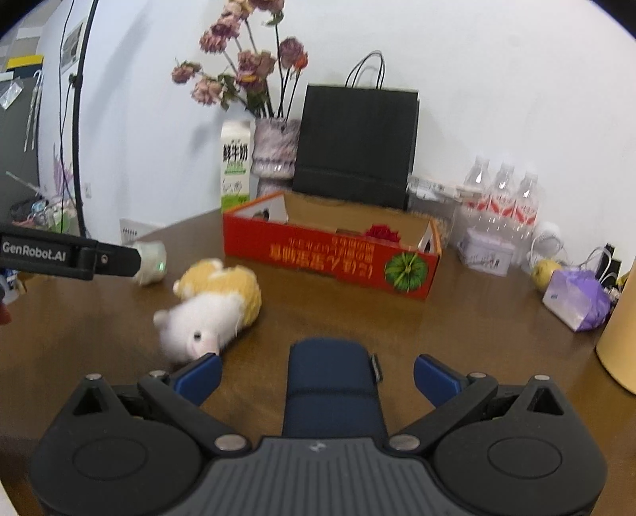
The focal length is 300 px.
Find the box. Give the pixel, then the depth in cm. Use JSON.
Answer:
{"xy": [330, 258], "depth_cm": 41.3}

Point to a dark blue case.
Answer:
(332, 387)

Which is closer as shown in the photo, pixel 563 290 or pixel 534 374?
pixel 534 374

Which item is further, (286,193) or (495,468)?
(286,193)

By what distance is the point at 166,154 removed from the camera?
0.907m

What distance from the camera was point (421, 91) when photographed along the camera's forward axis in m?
0.547

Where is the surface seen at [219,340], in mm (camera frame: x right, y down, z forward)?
(-87, 47, 245)

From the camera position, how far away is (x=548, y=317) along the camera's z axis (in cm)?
38.3

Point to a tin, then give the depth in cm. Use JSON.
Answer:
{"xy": [485, 252], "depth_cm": 51.7}

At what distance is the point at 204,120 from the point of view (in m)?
0.792

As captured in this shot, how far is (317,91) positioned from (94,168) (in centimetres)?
131.3

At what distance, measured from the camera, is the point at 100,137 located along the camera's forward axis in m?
1.022

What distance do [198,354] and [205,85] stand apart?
0.593 meters

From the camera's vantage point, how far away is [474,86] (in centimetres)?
49.0

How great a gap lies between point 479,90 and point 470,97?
3.2cm

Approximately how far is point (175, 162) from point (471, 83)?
0.956 metres

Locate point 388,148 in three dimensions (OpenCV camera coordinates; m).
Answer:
(0.140, -0.277, 0.537)

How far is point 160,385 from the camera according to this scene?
0.256 ft

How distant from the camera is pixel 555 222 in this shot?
1.743ft

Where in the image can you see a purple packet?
(576, 298)

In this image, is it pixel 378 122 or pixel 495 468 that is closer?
pixel 495 468
